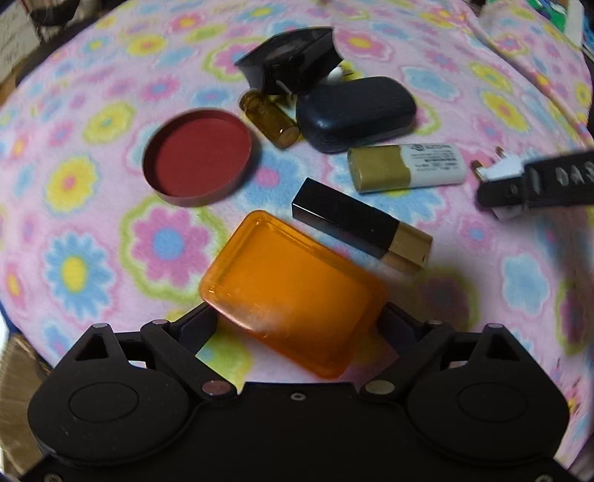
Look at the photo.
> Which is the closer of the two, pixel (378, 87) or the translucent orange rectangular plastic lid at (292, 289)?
I'd say the translucent orange rectangular plastic lid at (292, 289).
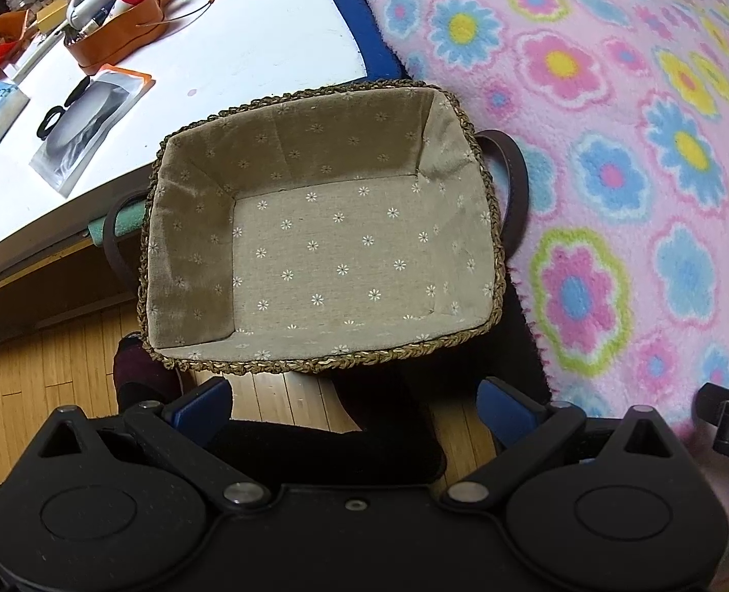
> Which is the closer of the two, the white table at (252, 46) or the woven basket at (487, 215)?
I'd say the woven basket.
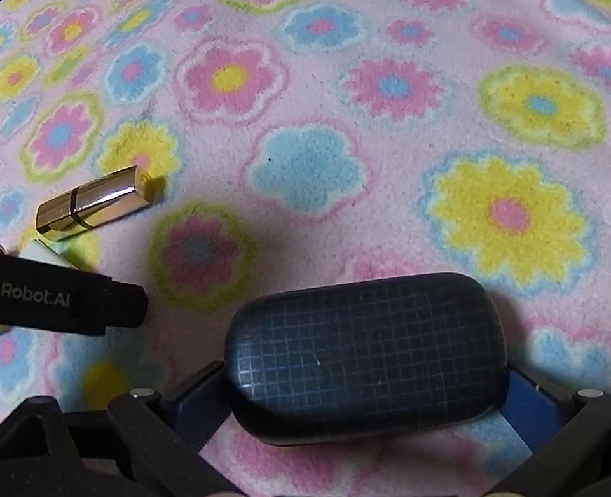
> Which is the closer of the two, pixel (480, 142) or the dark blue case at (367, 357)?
I'd say the dark blue case at (367, 357).
